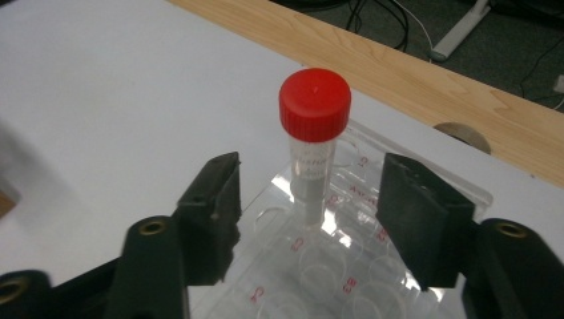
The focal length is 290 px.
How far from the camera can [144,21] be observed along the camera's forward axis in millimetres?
340

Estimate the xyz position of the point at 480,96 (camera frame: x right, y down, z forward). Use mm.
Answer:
(186, -59, 267)

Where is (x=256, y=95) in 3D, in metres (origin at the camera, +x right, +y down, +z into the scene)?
(-0.023, -0.058, 0.261)

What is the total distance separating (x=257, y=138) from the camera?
23.4 cm

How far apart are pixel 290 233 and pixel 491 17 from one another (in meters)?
1.603

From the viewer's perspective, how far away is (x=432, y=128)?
228mm

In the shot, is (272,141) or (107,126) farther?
(107,126)

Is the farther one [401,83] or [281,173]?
[401,83]

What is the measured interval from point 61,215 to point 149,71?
156 millimetres

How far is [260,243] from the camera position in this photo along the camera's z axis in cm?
18.7

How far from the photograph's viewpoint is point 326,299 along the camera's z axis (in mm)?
163

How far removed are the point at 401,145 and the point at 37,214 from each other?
0.275m

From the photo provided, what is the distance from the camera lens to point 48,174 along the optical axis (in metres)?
0.229

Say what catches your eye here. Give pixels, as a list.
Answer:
- clear rack (346, 265)

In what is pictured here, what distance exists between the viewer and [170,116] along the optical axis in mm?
254

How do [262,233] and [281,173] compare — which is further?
[281,173]

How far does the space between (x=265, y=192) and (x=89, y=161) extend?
14.8 cm

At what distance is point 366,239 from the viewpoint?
0.181 metres
